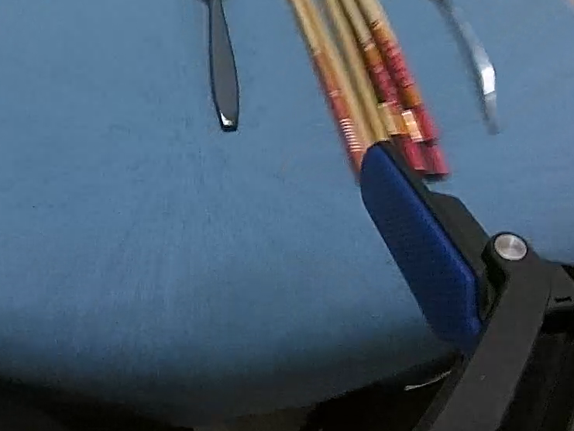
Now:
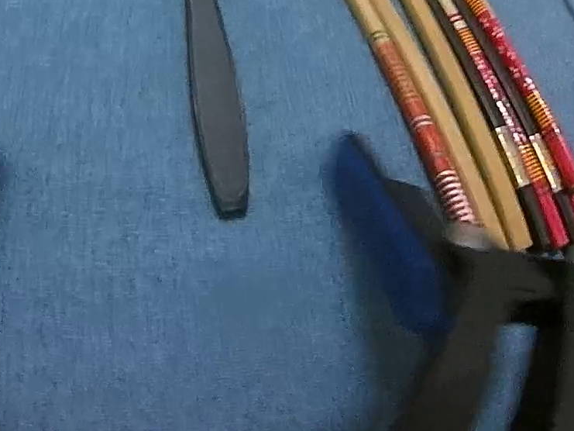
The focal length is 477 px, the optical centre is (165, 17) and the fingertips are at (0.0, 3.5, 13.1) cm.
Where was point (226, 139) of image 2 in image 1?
[227, 92]
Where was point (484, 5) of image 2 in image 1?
[389, 37]
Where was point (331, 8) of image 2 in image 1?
[291, 33]
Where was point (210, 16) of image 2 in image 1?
[222, 32]
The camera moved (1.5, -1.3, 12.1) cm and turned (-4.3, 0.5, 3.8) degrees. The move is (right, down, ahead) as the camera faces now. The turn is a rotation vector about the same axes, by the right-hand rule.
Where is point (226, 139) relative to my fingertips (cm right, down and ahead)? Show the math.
Same point in image 1: (227, 92)
Lens distortion: small
Without the rotation = (227, 92) rotated by (4.3, -0.5, -3.8) degrees = (226, 52)
Disparity in y = 52 - 139 = -87 px
Pixels from centre = 52 - 17 = 35 px
Depth = (focal length * move down - pixels from centre * move ahead) / disparity = (477 * (-1.3) - 35 * 12.1) / (-87) = (-620.1 - 423.5) / (-87) = -1043.6 / (-87) = 12.0 cm
Right of the camera = (x - centre x) * depth / focal length = (226 - 165) * 12.0 / 477 = 1.5 cm
Down from the camera = (y - centre y) * depth / focal length = (139 - 17) * 12.0 / 477 = 3.1 cm
Offset = (right, down, depth) - fingertips = (1.5, 3.1, 12.0) - (0.0, 3.5, 13.1) = (1.5, -0.4, -1.1) cm
Would closing now pinch that exact spot? yes
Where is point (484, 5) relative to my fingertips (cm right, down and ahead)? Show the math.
Same point in image 1: (389, 37)
Lens distortion: too large to triangulate
Estimated depth: about 14.7 cm
Right of the camera: about 11.7 cm
Down from the camera: about -0.4 cm
Offset = (right, down, depth) - fingertips = (11.7, -0.4, 14.7) - (0.0, 3.5, 13.1) = (11.7, -3.9, 1.6) cm
Would closing now pinch that exact spot? no
